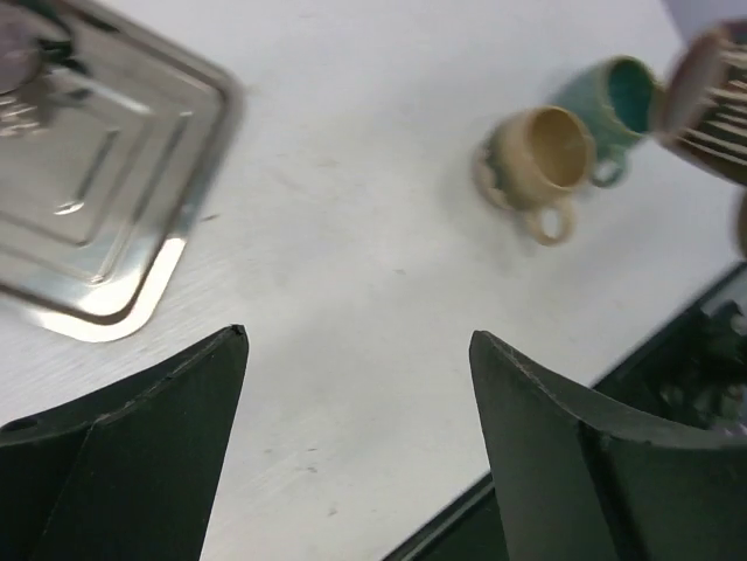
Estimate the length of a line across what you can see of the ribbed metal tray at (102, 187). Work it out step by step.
Actual span ≈ 26.1 cm
Edge pixels: (30, 321), (165, 39)
Apparent span = sqrt((165 - 30)^2 + (321 - 39)^2) = 313 px
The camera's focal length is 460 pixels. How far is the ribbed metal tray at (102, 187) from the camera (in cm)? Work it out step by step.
Distance from the camera = focal length * actual span / apparent span = 460 * 26.1 / 313 = 38.4 cm
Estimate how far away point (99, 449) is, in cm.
7.2
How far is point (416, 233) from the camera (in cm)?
46.7
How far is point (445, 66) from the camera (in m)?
0.505
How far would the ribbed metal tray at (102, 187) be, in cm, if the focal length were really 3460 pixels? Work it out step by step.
Distance from the camera = focal length * actual span / apparent span = 3460 * 26.1 / 313 = 288.5 cm
